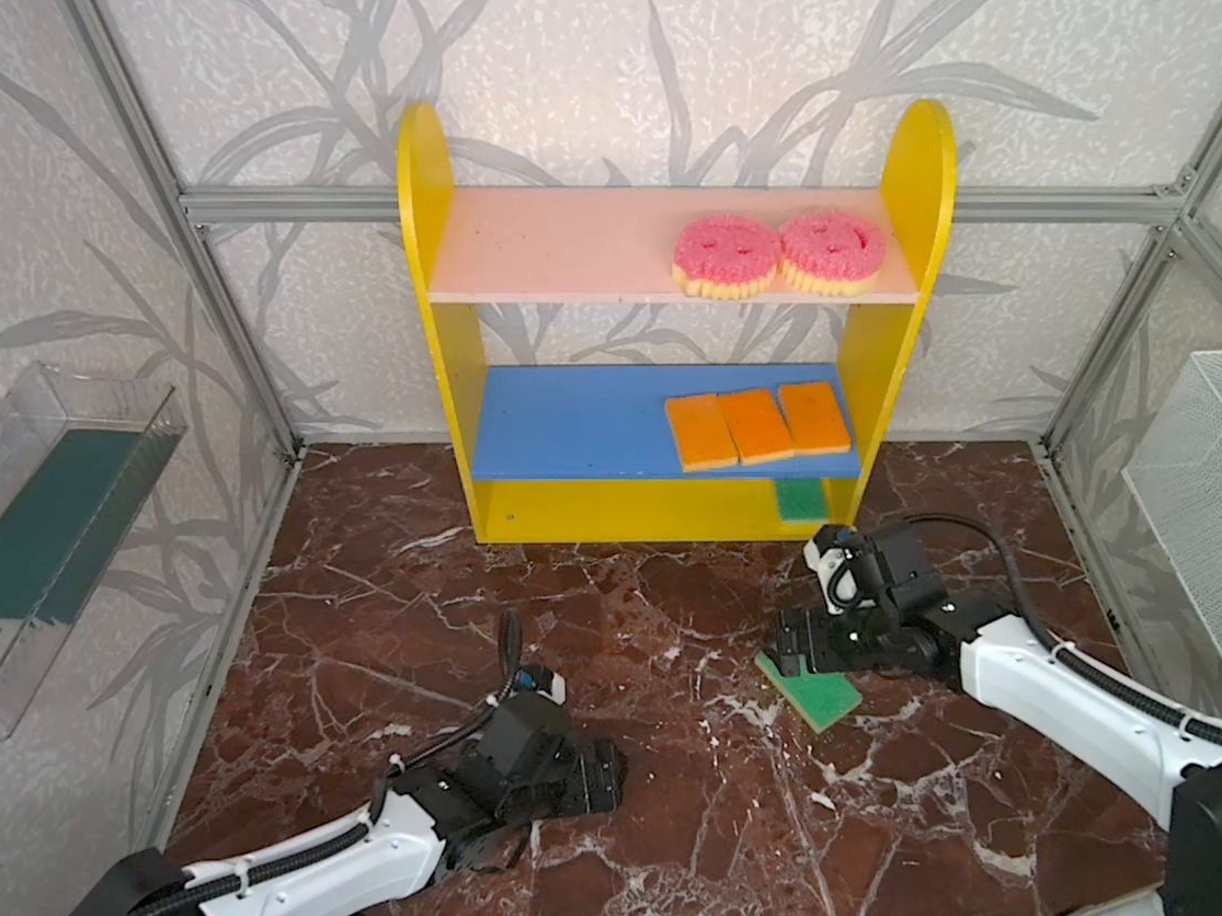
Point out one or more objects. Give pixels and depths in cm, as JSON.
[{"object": "orange sponge near shelf", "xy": [815, 422], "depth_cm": 103.9}, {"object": "orange sponge", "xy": [756, 426], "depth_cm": 103.8}, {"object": "yellow sponge", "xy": [703, 435], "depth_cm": 104.2}, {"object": "dark green tray liner", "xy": [64, 533], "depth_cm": 65.0}, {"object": "yellow shelf with coloured boards", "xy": [555, 454], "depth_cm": 101.8}]
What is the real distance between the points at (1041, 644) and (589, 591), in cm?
59.8
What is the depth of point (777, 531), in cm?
111.5
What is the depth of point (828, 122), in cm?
91.7
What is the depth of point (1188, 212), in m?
0.960
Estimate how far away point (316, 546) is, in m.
1.109
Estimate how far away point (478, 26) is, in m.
0.838
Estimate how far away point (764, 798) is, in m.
0.890
